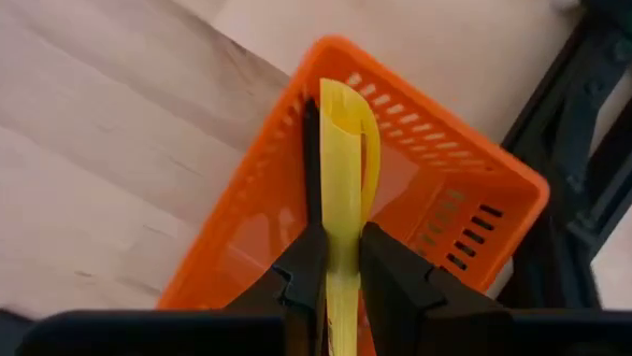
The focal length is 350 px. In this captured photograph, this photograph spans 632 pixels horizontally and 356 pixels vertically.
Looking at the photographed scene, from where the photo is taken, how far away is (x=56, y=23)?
157 millimetres

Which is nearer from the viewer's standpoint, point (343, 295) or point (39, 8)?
point (343, 295)

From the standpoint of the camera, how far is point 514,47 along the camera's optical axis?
0.184m

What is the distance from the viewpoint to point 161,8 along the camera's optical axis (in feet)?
0.528

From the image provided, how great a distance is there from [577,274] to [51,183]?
0.239 metres

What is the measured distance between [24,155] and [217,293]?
114 mm

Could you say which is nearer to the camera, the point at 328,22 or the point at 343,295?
the point at 343,295

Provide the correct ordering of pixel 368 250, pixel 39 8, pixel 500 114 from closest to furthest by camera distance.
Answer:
pixel 368 250 → pixel 39 8 → pixel 500 114

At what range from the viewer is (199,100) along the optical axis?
0.556ft

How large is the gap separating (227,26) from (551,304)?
187 millimetres

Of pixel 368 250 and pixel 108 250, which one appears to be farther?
pixel 108 250

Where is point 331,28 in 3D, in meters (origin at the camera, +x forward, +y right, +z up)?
(0.172, 0.008, 0.074)

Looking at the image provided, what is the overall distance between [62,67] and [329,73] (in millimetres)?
127

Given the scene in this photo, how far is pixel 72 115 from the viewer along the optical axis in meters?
0.164

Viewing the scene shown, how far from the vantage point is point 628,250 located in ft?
0.660

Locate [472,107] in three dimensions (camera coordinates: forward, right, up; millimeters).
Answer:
(186, 83, 38)

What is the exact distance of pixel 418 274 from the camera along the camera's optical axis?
72 mm

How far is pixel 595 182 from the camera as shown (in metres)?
0.176

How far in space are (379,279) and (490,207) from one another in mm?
96

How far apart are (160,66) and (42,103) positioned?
5.8cm

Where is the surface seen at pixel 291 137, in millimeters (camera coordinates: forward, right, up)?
(175, -12, 20)

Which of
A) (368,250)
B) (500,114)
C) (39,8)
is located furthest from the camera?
(500,114)

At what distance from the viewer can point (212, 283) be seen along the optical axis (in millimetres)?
183
